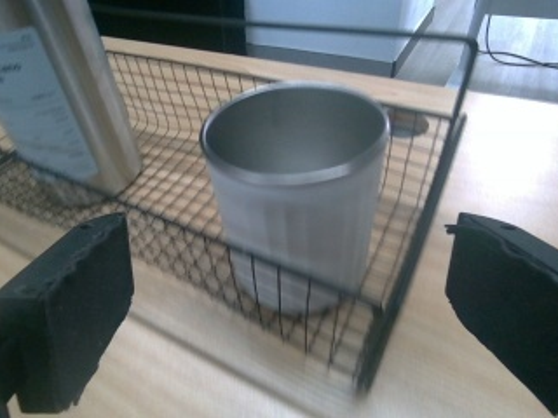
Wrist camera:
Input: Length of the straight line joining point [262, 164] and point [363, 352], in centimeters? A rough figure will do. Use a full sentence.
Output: Taking depth into account, point [262, 164] and point [363, 352] are 12 cm apart.
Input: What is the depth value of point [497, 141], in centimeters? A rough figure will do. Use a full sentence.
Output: The camera sees point [497, 141] at a depth of 33 cm.
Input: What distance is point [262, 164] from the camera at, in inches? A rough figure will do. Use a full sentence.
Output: The range from the camera to point [262, 164] is 9 in.
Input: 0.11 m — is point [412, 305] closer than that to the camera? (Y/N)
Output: N
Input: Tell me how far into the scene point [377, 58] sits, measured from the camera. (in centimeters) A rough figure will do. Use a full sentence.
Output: The estimated depth of point [377, 58] from the camera is 172 cm.
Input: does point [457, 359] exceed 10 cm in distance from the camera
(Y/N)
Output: Y
